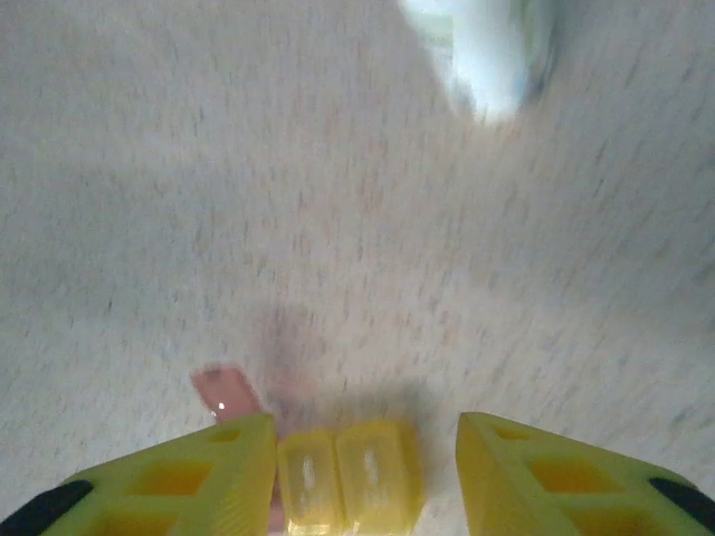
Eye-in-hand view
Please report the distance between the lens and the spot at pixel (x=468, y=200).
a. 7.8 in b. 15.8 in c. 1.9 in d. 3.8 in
a
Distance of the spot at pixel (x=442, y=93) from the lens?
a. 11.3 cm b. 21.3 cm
b
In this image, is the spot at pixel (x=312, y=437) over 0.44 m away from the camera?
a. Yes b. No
b
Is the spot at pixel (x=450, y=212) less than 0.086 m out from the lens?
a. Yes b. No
b
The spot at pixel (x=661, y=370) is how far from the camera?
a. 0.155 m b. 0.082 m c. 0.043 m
a
